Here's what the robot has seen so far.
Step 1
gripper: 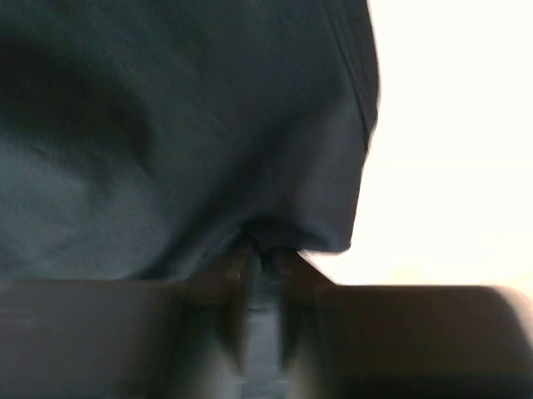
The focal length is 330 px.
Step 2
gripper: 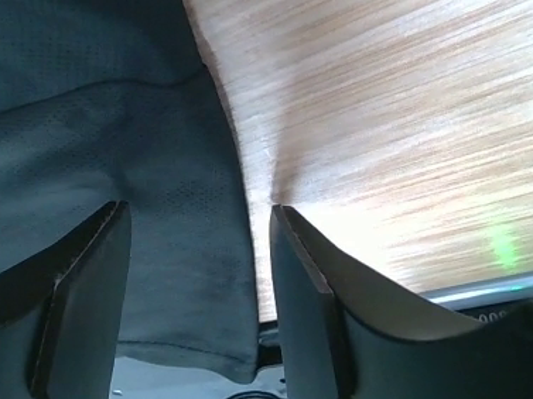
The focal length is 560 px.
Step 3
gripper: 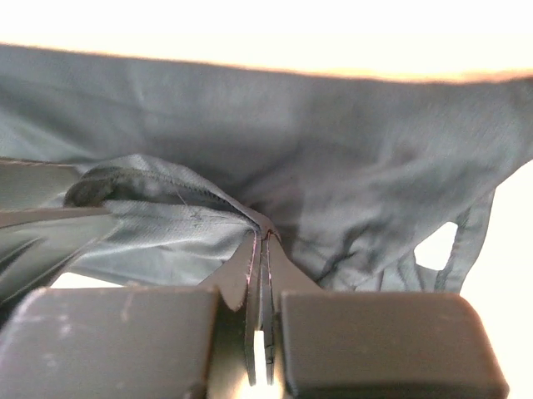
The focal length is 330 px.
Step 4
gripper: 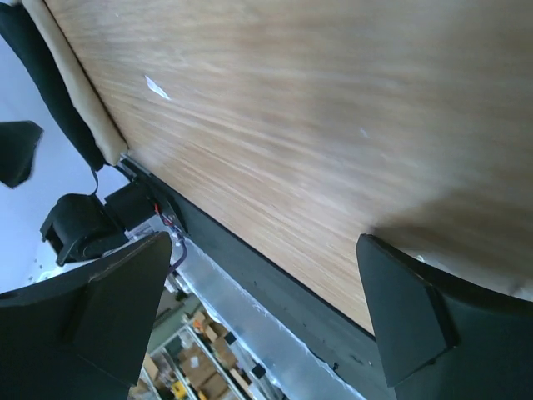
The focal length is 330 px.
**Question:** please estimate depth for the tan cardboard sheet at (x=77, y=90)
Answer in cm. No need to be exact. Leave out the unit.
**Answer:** 41

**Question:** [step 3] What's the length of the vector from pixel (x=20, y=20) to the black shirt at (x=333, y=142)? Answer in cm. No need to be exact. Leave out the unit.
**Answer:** 18

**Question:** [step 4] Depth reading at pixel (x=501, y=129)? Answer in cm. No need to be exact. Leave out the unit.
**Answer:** 8

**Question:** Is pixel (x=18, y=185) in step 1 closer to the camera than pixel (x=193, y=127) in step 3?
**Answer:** yes

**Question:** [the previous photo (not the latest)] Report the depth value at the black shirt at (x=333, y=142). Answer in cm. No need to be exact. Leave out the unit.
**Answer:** 15

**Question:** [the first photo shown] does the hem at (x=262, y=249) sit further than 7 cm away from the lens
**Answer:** yes

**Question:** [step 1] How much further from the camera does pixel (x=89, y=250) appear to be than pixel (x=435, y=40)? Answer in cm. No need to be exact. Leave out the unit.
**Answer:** 4

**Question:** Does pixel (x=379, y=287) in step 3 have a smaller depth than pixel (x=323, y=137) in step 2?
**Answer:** no

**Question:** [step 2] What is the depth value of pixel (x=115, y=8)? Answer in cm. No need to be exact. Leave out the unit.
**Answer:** 10

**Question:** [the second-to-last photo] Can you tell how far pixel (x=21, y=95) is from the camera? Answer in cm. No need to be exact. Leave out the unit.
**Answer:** 21

